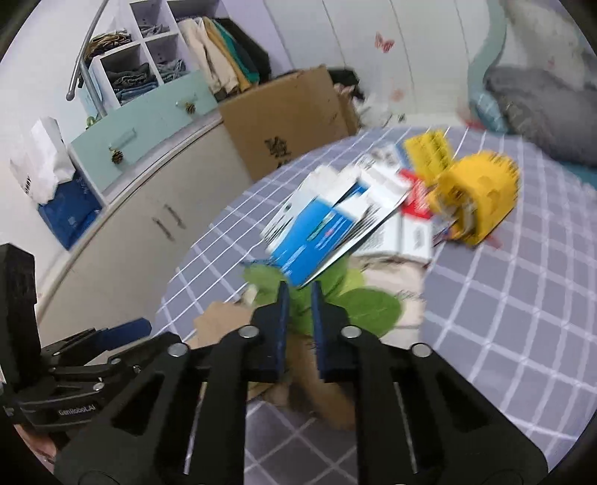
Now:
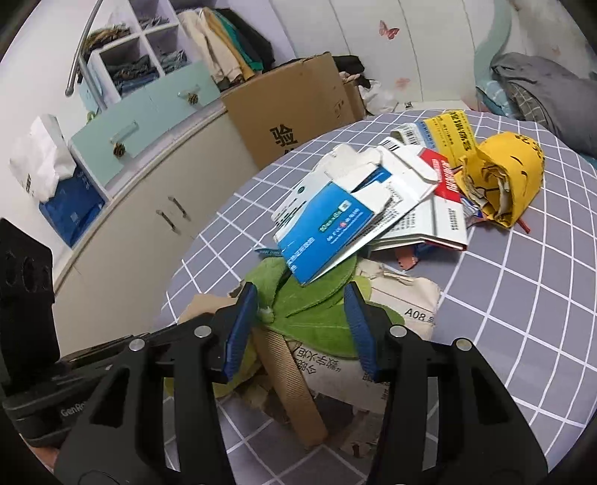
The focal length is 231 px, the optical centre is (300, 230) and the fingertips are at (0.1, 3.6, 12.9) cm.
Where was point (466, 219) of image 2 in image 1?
[435, 236]
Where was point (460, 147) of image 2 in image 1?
[437, 166]
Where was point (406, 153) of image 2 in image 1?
[384, 172]
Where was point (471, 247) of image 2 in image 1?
[439, 261]
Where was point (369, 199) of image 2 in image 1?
[351, 209]
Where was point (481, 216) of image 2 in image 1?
[448, 233]
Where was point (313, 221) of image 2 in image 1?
[301, 233]
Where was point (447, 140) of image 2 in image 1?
[425, 159]
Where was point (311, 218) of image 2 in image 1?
[300, 230]
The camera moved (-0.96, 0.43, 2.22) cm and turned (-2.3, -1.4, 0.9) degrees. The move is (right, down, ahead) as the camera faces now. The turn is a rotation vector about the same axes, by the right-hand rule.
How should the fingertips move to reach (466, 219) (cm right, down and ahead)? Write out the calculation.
Same point in image 1: (435, 236)
Lens distortion: too large to triangulate
Depth ≈ 13.6 cm
Right of the camera ≈ 12.1 cm
Down from the camera ≈ -0.7 cm
Offset = (right, down, depth) - fingertips = (12.1, -0.7, 13.6) - (0.1, 3.6, 12.9) = (12.0, -4.3, 0.7) cm
Would closing now pinch that exact spot? no
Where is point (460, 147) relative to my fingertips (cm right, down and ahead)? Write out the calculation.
Same point in image 1: (437, 166)
Lens distortion: too large to triangulate
Depth ≈ 18.5 cm
Right of the camera ≈ 16.6 cm
Down from the camera ≈ -8.6 cm
Offset = (right, down, depth) - fingertips = (16.6, -8.6, 18.5) - (0.1, 3.6, 12.9) = (16.5, -12.2, 5.6) cm
Would closing now pinch that exact spot? no
